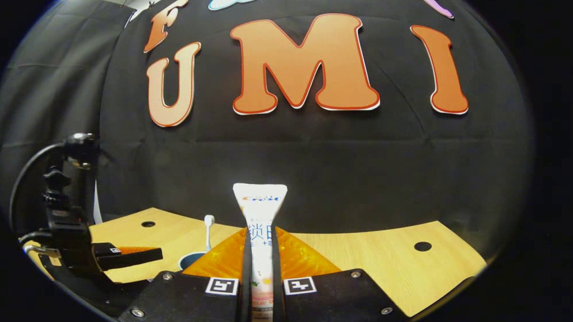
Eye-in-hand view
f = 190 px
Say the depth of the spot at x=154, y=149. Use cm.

approx. 53.7 cm

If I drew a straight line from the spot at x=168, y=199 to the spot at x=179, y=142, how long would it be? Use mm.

approx. 255 mm

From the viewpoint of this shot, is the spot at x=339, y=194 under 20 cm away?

no

